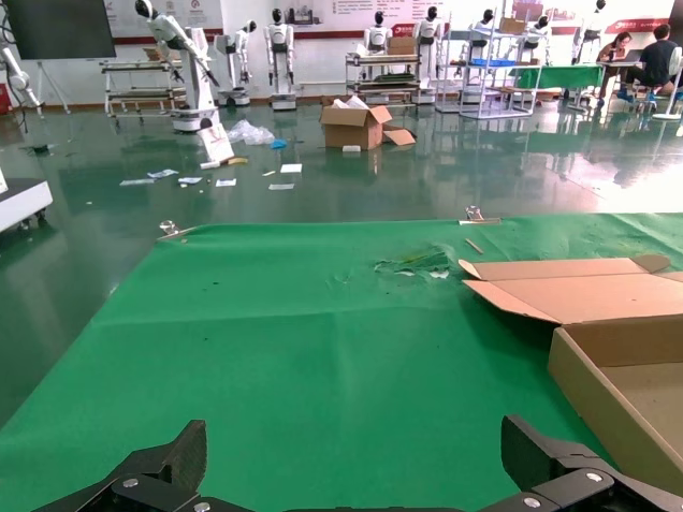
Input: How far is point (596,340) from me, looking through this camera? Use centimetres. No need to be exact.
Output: Depth: 41 centimetres.
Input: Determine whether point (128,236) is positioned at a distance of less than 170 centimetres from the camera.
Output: no
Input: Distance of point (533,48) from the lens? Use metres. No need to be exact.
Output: Roughly 4.78 metres from the viewpoint.
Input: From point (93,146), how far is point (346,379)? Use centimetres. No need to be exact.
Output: Best guess: 482 centimetres.
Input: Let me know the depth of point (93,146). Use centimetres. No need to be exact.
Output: I'd estimate 430 centimetres.
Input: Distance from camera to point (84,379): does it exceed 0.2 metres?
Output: yes
